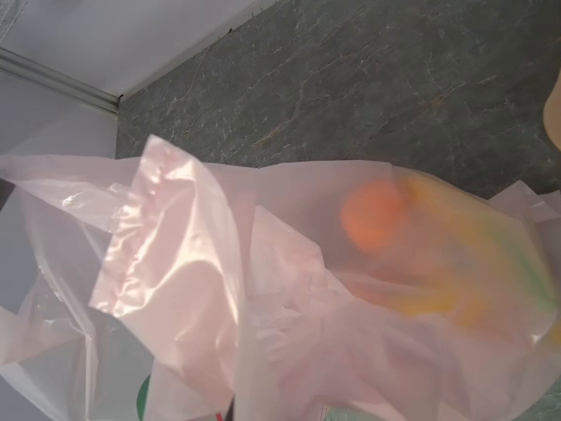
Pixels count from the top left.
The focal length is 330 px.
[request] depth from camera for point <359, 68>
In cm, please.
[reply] 39.6
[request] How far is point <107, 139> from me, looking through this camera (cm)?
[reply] 75.8
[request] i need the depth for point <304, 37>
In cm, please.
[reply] 45.0
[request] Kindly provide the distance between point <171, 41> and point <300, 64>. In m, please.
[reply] 0.304
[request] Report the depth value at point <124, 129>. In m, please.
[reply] 0.714
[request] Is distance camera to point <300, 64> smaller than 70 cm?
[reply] Yes
